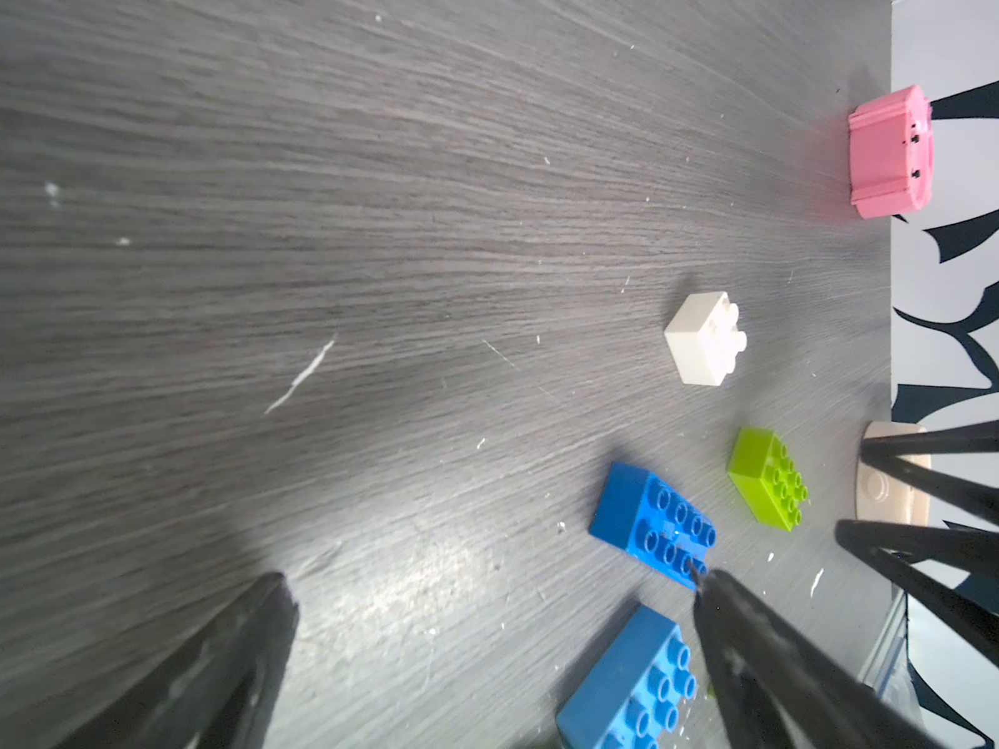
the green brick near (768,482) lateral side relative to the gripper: right
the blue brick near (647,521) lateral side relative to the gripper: right
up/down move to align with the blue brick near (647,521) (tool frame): down: 3.9 cm
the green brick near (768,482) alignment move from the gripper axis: right: 15.9 cm and down: 7.6 cm
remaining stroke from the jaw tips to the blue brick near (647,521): 5.7 cm
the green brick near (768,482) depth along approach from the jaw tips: 11.9 cm
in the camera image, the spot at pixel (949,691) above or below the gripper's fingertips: below
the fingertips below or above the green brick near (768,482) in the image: below
